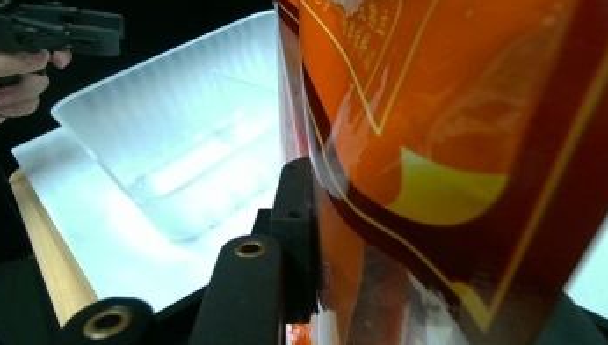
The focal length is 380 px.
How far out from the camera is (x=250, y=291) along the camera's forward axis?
6.6 cm

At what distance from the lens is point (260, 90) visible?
33.7cm

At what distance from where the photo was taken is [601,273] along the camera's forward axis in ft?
0.653

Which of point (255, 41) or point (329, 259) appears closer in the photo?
point (329, 259)

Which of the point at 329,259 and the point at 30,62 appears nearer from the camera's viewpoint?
the point at 329,259

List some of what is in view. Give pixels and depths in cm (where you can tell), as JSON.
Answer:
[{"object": "bin", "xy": [178, 141], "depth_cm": 39.3}, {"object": "pouch", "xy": [477, 141]}]

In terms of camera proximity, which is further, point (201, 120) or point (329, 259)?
point (201, 120)

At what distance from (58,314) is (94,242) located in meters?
0.057

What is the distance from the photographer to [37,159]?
1.486ft

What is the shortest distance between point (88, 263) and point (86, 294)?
2.5cm

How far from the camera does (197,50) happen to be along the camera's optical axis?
1.213ft

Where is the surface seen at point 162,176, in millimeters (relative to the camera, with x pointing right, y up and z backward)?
(-133, -4, -368)

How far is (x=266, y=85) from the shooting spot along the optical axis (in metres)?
0.429

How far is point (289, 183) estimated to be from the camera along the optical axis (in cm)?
10.1

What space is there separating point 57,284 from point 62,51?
0.211m

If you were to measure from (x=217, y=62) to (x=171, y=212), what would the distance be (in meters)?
0.183

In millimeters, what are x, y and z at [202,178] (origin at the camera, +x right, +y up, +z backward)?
(-68, -4, -263)

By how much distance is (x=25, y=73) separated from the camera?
350 mm
